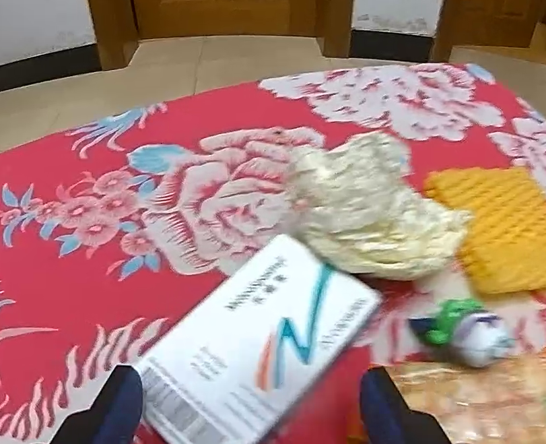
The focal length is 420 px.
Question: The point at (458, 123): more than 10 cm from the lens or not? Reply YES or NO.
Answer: YES

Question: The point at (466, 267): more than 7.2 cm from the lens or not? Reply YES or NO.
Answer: YES

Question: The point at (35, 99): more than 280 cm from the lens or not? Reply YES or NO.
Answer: NO

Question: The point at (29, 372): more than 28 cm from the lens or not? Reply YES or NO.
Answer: NO

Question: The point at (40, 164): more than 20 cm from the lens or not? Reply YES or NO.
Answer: YES

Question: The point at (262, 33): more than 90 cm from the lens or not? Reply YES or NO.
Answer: YES

